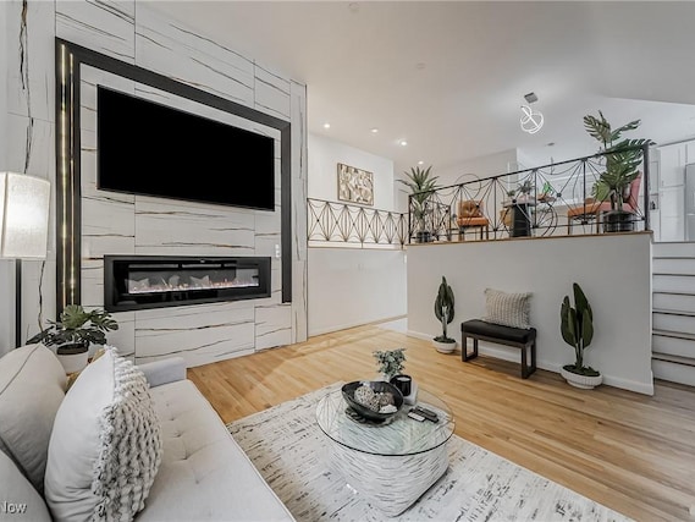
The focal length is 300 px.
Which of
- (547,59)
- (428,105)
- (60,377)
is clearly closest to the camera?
(60,377)

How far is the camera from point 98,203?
9.20 ft

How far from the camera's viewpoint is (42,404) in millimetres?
961

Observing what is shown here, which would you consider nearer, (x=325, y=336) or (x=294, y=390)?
(x=294, y=390)

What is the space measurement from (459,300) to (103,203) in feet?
13.6

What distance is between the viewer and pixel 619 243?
287 cm

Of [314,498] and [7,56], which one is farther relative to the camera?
[7,56]

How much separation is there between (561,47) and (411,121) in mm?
2324

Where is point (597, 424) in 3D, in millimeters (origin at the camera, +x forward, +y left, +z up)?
(2202, -1844, -1206)

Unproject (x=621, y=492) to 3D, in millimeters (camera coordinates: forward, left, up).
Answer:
(1578, -1445, -1220)

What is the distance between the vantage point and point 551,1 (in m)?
2.84

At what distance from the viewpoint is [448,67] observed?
151 inches

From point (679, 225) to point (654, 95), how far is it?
3579mm

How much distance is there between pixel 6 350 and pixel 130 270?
1053 mm

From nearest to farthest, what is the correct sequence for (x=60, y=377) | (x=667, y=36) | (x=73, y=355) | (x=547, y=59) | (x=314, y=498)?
(x=60, y=377), (x=314, y=498), (x=73, y=355), (x=667, y=36), (x=547, y=59)

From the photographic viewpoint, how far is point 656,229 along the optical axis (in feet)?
20.4

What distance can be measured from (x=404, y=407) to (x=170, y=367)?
1516 millimetres

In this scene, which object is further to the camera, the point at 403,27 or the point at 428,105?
the point at 428,105

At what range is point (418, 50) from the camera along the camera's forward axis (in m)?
3.52

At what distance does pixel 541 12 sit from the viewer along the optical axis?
297 centimetres

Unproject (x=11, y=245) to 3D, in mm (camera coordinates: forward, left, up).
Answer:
(1628, 1809, 85)

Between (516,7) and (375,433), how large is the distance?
12.8ft

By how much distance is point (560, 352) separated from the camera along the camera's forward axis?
10.5ft
